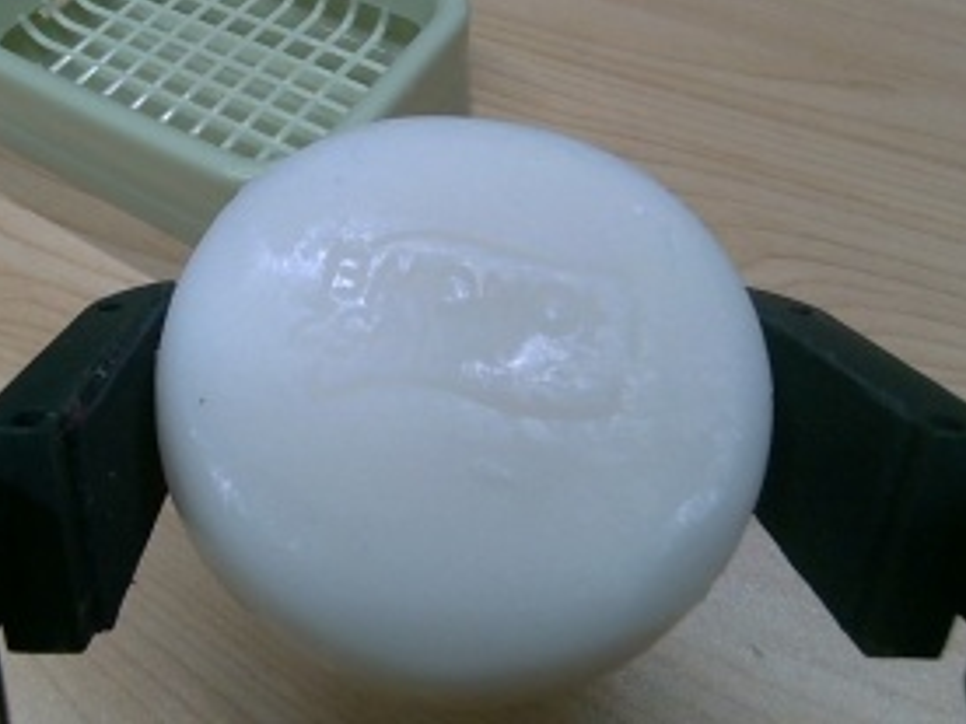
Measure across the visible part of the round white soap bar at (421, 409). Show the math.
Real size ≈ 6.0 cm
Endpoints: (159, 409), (768, 409)
Apparent size = 768 - 159 = 609 px
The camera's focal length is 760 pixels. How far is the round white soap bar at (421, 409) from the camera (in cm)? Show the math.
Distance = focal length × real size / apparent size = 760 × 6.0 / 609 = 7.5 cm
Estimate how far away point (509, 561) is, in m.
0.07
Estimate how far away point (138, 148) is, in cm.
16.3
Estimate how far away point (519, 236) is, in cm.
7.8
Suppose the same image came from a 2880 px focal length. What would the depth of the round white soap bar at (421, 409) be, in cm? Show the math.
Distance = focal length × real size / apparent size = 2880 × 6.0 / 609 = 28.4 cm
